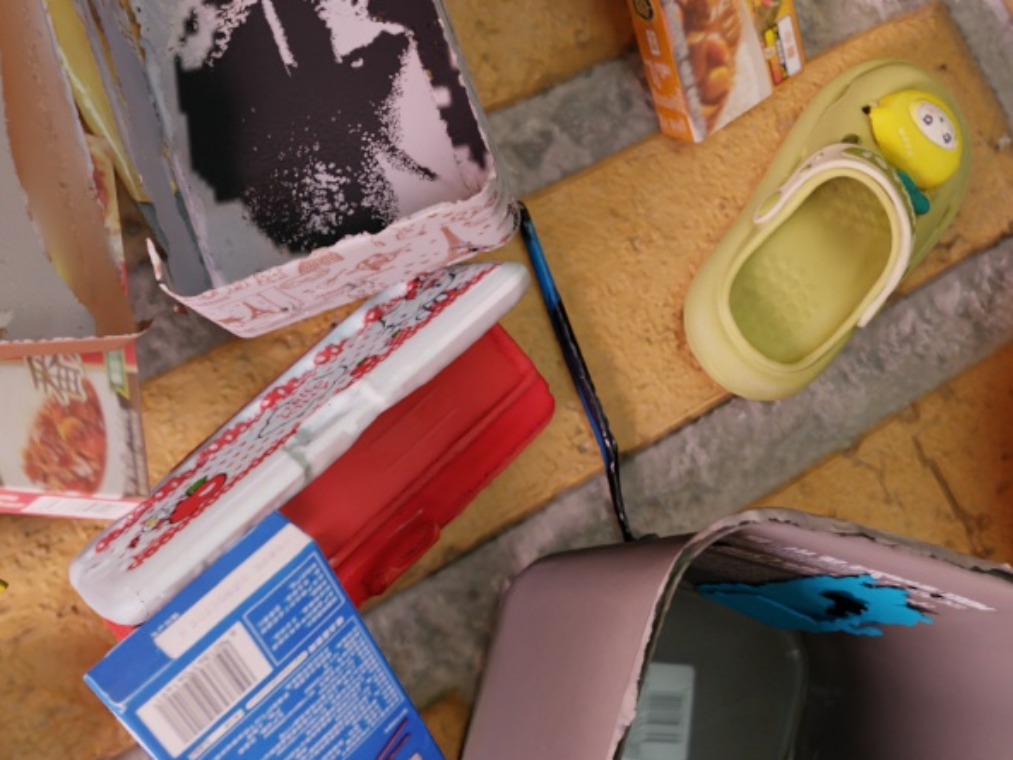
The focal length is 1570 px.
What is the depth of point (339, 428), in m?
0.552
